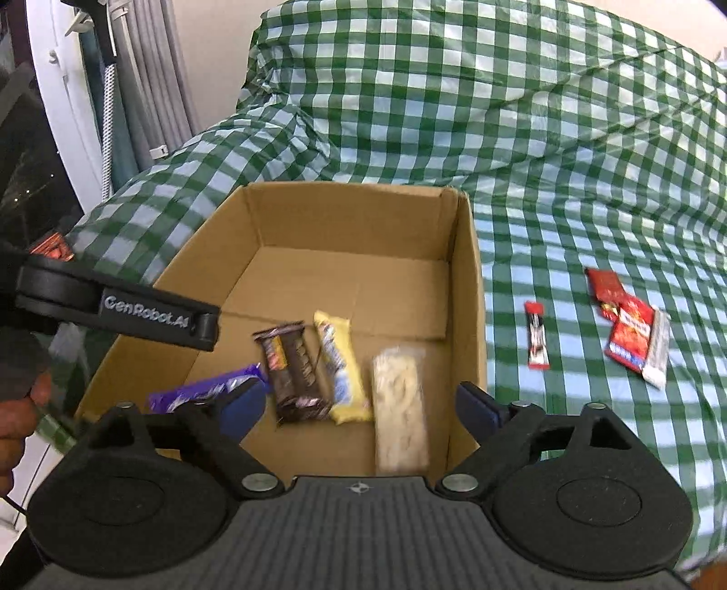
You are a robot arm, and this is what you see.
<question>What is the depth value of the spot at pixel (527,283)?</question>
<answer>42.5cm.</answer>
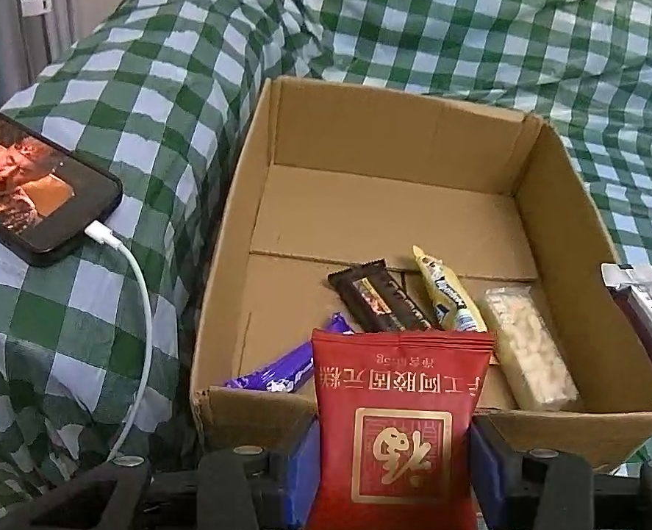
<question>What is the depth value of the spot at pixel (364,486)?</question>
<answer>13.9cm.</answer>
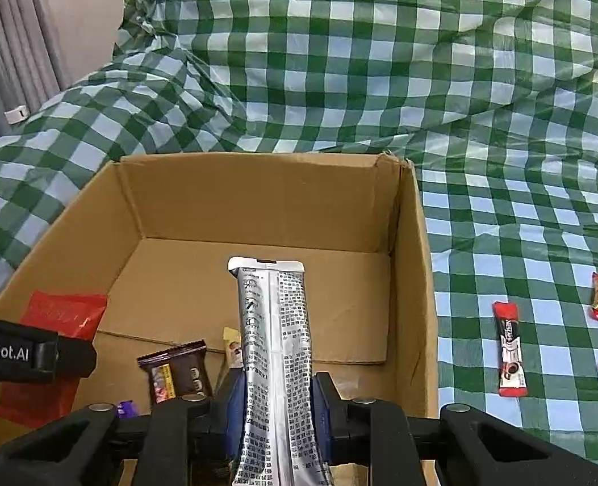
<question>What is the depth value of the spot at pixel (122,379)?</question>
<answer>30.5cm.</answer>
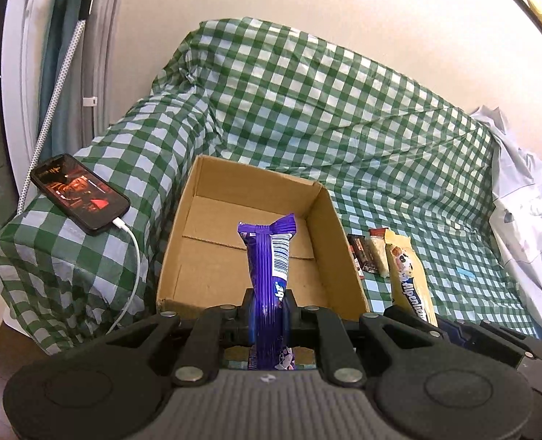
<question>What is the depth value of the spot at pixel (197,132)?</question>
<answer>63.4cm.</answer>
